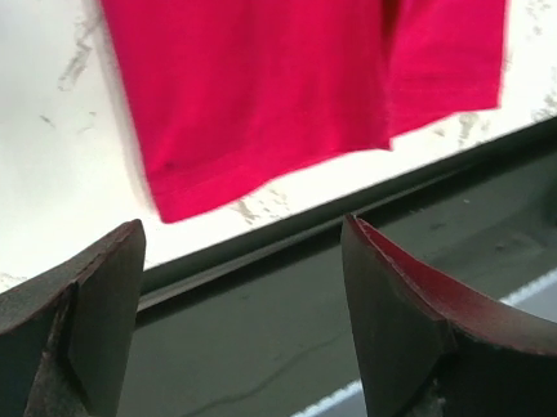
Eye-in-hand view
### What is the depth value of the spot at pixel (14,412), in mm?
~68 mm

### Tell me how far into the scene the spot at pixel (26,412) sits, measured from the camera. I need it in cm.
~7.2 cm

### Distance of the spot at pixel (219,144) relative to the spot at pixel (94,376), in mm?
~122 mm

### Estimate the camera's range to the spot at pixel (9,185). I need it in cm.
~18.2 cm

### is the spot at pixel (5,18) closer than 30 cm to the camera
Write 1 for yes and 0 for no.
1

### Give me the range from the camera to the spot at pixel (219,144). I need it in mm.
~208 mm

